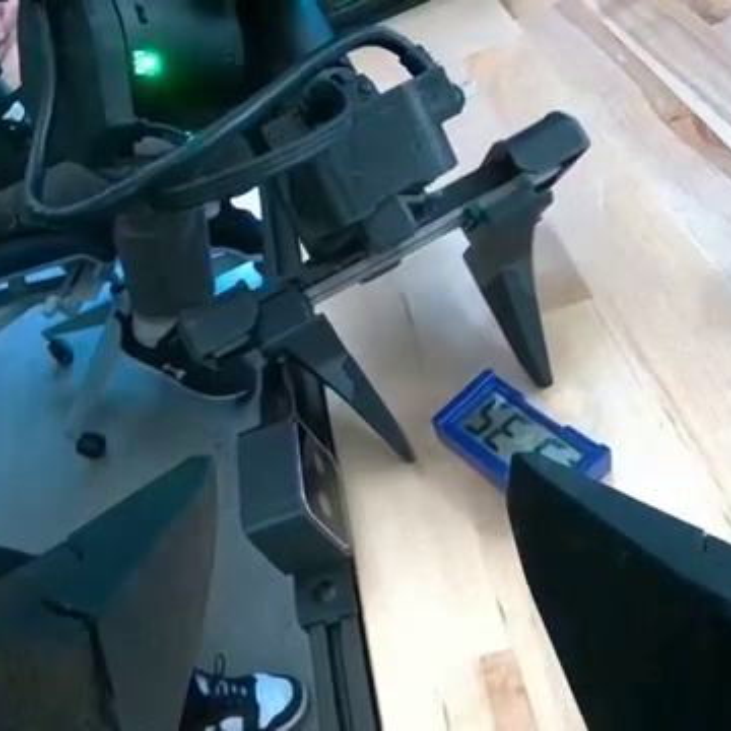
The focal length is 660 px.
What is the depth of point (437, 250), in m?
0.357
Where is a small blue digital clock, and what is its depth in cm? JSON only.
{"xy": [492, 427], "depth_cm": 26.7}
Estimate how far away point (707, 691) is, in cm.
6.2
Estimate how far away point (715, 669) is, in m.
0.061
